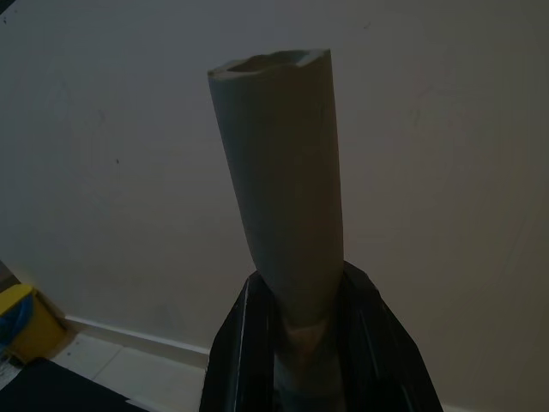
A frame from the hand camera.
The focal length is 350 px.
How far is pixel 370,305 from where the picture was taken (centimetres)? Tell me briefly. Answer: The camera sees pixel 370,305 at a depth of 7.5 centimetres.
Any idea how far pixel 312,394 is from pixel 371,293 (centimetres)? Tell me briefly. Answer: Straight-line distance, pixel 312,394 to pixel 371,293: 3.3 centimetres.
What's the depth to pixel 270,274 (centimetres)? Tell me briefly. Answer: From the lens, pixel 270,274 is about 7.9 centimetres away.
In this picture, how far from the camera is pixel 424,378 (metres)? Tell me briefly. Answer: Relative to the camera, pixel 424,378 sits at a depth of 0.065 metres.
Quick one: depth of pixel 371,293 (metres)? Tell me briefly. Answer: The estimated depth of pixel 371,293 from the camera is 0.078 metres.
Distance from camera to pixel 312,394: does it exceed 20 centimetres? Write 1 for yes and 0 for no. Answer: 0
